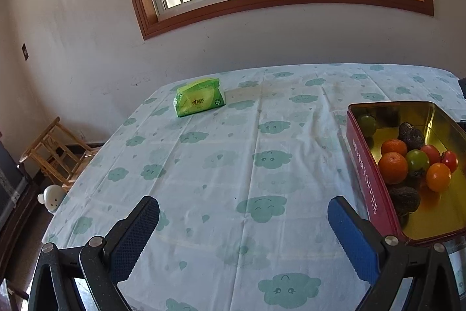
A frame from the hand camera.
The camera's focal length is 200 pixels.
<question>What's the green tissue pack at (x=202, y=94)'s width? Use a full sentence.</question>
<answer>Edge to edge, the green tissue pack at (x=202, y=94) spans 8.2 centimetres.</answer>
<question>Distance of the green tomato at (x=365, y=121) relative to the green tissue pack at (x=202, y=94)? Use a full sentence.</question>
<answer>Measured point to point, the green tissue pack at (x=202, y=94) and the green tomato at (x=365, y=121) are 38.7 centimetres apart.</answer>
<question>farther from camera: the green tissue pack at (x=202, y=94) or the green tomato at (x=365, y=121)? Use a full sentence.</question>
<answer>Comparing how far the green tissue pack at (x=202, y=94) and the green tomato at (x=365, y=121) are from the camera, the farther is the green tissue pack.</answer>
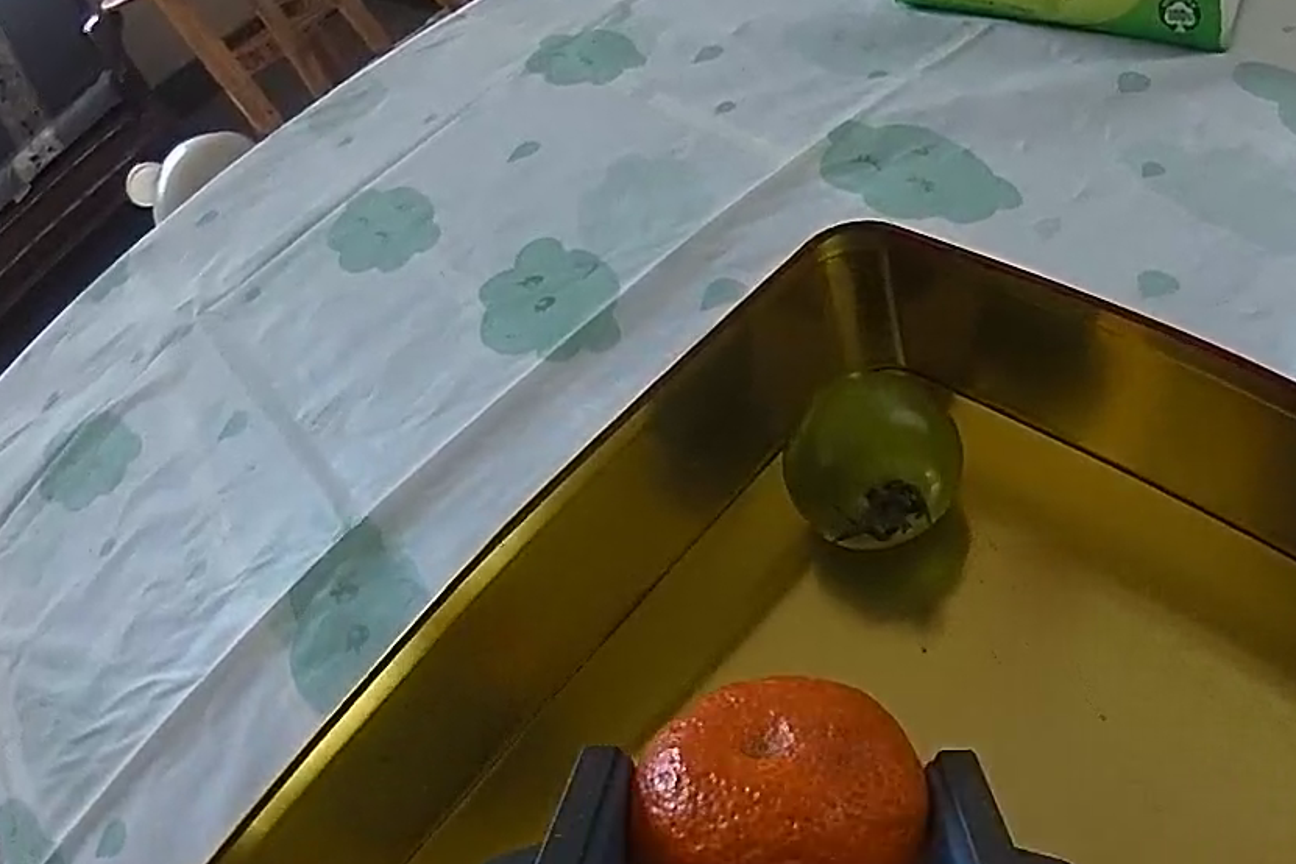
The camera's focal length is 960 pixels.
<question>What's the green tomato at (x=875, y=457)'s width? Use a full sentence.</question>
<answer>Edge to edge, the green tomato at (x=875, y=457) spans 3.6 centimetres.</answer>
